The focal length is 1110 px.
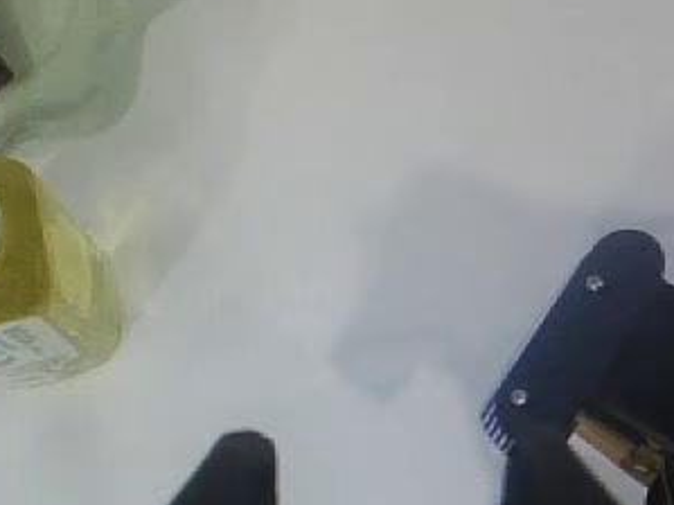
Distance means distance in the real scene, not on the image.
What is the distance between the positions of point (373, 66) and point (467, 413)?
16.6 centimetres

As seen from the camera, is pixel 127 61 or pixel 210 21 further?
pixel 210 21

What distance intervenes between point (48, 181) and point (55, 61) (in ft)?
0.18

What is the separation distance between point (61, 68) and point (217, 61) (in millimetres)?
71

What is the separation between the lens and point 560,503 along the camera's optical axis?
0.325ft

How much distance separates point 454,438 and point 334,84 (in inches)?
6.73

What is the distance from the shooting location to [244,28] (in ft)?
1.72

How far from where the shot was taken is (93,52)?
0.51 meters

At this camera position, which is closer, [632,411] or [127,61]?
[632,411]

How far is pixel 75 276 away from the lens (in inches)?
15.93

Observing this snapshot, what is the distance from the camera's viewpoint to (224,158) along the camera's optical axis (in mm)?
508

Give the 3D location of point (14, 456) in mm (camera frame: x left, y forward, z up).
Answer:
(136, 477, -86)

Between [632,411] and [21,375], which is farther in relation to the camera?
[21,375]

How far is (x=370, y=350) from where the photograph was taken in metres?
0.49

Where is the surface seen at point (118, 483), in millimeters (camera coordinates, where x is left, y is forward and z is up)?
(92, 474, -97)

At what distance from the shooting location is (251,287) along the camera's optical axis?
0.49 m

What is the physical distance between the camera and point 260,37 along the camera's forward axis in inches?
20.54

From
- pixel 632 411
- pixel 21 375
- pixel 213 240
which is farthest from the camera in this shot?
pixel 213 240

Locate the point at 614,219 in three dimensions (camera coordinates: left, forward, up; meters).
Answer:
(-0.126, 0.499, 0.015)

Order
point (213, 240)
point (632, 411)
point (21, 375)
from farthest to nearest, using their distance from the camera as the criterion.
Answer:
point (213, 240), point (21, 375), point (632, 411)

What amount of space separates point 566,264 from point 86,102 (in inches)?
8.81

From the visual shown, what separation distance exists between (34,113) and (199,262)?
9.8 cm

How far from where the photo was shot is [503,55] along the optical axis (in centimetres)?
51.9
